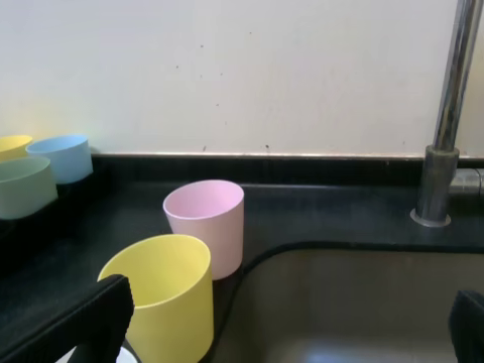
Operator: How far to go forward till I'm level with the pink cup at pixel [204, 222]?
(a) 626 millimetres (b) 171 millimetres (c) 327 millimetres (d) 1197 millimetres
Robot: b
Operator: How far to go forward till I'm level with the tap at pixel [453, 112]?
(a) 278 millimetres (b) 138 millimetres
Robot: a
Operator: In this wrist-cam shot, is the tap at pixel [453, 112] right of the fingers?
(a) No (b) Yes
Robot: b
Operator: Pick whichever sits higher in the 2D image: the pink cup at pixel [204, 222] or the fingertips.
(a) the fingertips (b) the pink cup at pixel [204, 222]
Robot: b
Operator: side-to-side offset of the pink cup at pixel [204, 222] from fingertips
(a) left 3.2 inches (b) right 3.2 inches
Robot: a
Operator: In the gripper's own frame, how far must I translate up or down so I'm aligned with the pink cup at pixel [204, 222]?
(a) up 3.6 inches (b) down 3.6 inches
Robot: b
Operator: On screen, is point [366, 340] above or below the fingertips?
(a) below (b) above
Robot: a
